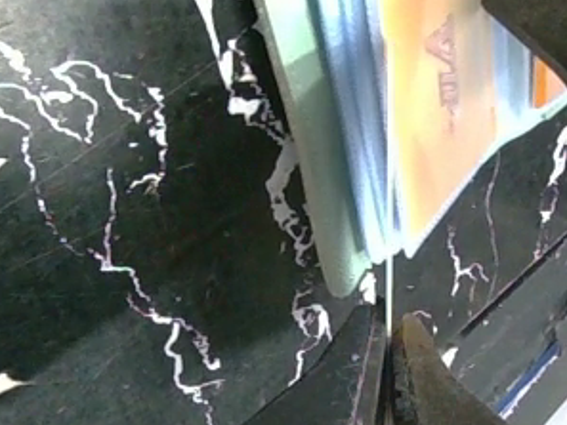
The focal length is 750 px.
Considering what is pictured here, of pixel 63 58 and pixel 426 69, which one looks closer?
pixel 63 58

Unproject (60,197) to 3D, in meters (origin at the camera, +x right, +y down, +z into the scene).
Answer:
(-0.039, -0.003, 0.139)

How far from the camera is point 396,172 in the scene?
18.4cm

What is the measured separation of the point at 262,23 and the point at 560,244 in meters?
0.209

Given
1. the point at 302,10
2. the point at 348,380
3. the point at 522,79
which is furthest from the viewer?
the point at 522,79

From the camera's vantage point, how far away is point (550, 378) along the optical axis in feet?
1.184

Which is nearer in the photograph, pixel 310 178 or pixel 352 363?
pixel 352 363

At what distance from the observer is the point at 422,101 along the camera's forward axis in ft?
0.598

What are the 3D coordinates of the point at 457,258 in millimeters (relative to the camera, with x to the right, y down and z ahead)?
(59, 15, 247)

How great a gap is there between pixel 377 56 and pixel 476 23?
4.1 centimetres

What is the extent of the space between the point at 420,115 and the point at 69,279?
0.295 ft

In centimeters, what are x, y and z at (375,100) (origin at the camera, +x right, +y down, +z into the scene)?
(2.1, -2.6, 17.2)

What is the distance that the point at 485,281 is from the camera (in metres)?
0.270

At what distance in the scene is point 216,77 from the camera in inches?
5.98

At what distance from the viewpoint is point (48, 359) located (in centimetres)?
15.0

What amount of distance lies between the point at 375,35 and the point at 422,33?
1.8cm

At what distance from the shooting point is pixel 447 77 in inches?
7.38

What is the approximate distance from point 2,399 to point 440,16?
0.409ft

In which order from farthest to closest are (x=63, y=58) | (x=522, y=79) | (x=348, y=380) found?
(x=522, y=79) → (x=63, y=58) → (x=348, y=380)

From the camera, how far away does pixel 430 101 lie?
7.27 inches

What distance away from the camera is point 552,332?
339 mm

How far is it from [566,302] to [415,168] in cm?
18.8

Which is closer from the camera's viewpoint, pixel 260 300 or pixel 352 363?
pixel 352 363
